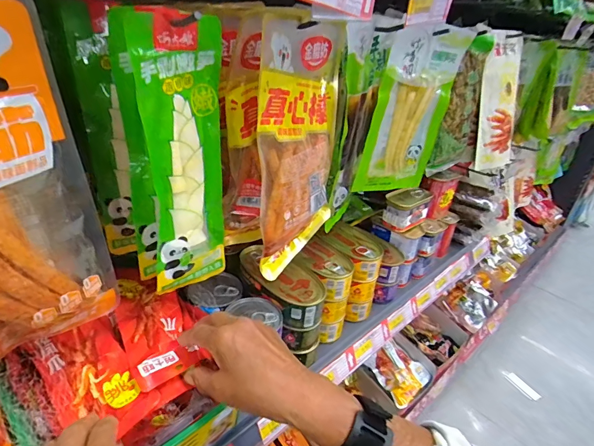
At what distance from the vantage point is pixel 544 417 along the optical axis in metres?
1.113

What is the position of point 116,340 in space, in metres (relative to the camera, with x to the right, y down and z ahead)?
(-0.193, 0.125, 0.412)

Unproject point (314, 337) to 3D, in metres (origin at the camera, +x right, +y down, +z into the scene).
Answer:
(0.024, 0.158, 0.530)

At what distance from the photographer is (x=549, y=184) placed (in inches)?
71.79

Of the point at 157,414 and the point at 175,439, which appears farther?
the point at 157,414

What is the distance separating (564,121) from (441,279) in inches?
38.89

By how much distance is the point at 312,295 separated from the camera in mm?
498

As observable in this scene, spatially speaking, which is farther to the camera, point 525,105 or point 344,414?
point 525,105

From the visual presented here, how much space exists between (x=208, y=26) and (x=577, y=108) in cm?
146.0

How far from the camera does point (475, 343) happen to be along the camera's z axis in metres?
1.221

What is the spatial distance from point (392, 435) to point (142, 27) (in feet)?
1.233

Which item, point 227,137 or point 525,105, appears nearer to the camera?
point 227,137

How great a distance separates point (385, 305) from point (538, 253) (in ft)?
4.578

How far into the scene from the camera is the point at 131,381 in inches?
14.73

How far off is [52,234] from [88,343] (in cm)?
16.2

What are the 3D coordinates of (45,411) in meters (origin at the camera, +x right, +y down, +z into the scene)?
(-0.239, 0.179, 0.366)

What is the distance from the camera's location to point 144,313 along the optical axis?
17.47 inches

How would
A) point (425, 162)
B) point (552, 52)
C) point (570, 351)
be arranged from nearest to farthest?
point (425, 162) < point (552, 52) < point (570, 351)

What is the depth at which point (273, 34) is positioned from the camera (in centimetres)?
33.0

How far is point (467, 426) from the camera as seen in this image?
1.144 metres

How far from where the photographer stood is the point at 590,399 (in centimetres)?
119.4

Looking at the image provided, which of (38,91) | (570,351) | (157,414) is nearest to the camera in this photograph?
(38,91)

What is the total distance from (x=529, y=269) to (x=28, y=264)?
6.040ft
